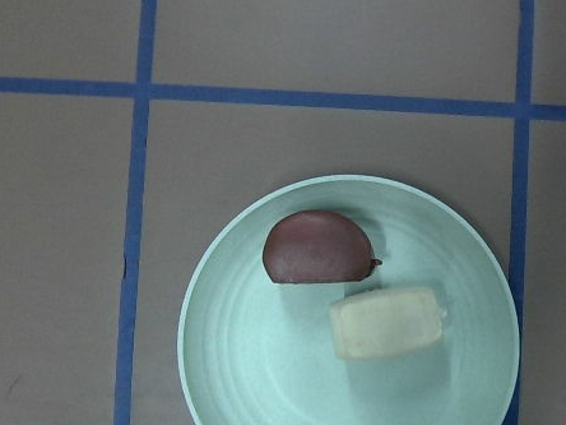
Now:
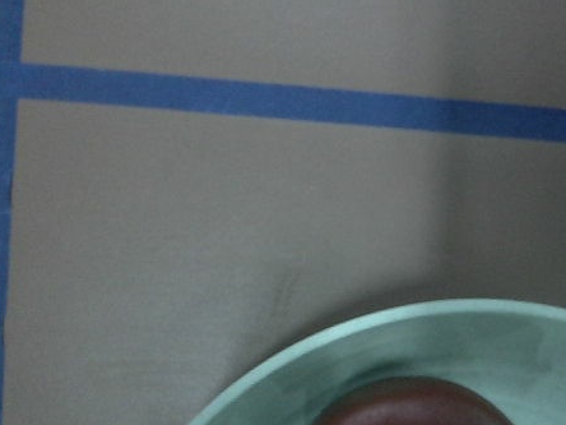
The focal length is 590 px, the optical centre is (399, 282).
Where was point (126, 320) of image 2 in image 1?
[196, 197]
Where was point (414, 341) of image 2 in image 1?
[322, 198]
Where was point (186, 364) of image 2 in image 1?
[223, 216]
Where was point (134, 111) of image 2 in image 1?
[199, 104]
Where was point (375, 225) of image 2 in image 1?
[308, 152]
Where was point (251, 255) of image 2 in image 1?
[252, 167]
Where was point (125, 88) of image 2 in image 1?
[196, 94]
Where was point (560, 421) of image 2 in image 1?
[395, 240]
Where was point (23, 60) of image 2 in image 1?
[151, 83]
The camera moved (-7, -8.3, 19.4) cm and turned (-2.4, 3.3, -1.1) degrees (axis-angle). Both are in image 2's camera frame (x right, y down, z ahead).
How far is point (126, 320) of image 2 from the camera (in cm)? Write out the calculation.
In image 1: (196, 197)
Lens distortion: small
Without the rotation = (196, 197) rotated by (2.4, -3.3, 1.1) degrees = (158, 165)
Parallax in y = 165 - 320 = -155 px
Pixels from centre = 165 - 282 = -117 px
Depth = (focal length · move down - pixels from centre · move ahead) / parallax = (590 · (-8.3) - (-117) · 19.4) / (-155) = (-4897 - (-2269.8)) / (-155) = -2627.2 / (-155) = 16.9 cm
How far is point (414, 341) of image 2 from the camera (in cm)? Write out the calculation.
In image 1: (322, 198)
Lens distortion: small
Without the rotation = (322, 198) rotated by (2.4, -3.3, 1.1) degrees = (288, 170)
Parallax in y = 170 - 341 = -171 px
Pixels from centre = 170 - 282 = -112 px
Depth = (focal length · move down - pixels from centre · move ahead) / parallax = (590 · (-8.3) - (-112) · 19.4) / (-171) = (-4897 - (-2172.8)) / (-171) = -2724.2 / (-171) = 15.9 cm
